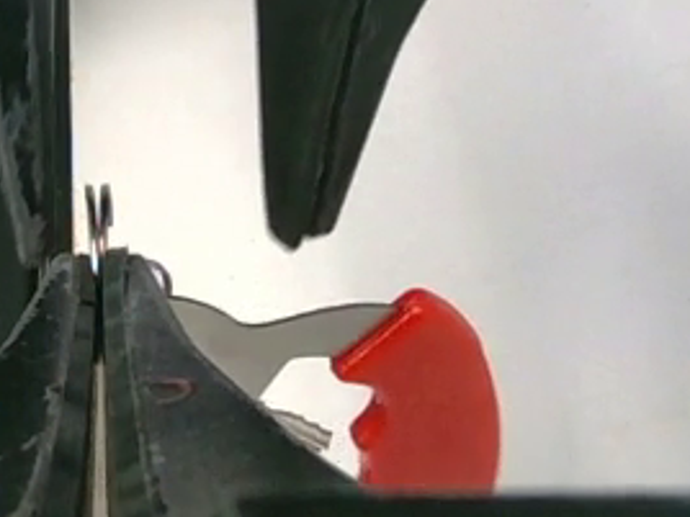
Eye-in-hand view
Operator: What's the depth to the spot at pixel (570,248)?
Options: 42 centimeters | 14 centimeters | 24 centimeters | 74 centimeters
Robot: 42 centimeters
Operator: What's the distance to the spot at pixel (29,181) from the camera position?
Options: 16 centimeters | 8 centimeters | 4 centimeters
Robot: 16 centimeters
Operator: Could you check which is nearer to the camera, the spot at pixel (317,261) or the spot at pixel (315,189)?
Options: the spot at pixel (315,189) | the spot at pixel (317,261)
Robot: the spot at pixel (315,189)
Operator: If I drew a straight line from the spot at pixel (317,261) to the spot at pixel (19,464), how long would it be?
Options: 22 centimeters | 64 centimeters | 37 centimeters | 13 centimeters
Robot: 37 centimeters
